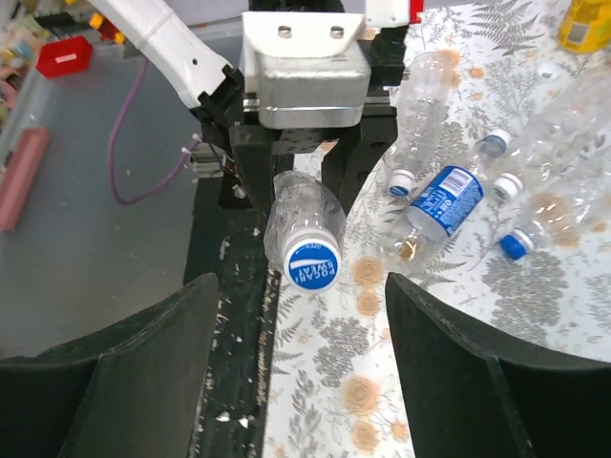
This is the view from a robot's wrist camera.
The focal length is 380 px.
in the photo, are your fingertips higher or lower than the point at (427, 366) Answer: higher
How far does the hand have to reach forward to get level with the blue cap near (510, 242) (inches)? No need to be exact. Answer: about 7 in
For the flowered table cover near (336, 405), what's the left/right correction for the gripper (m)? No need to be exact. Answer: 0.04 m right
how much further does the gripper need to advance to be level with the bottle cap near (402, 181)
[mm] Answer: about 270 mm
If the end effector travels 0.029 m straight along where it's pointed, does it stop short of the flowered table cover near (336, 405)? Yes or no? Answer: yes
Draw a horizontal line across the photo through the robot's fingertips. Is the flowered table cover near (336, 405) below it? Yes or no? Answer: yes
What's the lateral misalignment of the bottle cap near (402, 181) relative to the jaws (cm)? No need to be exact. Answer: 12 cm right
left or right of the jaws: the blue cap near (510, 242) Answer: right
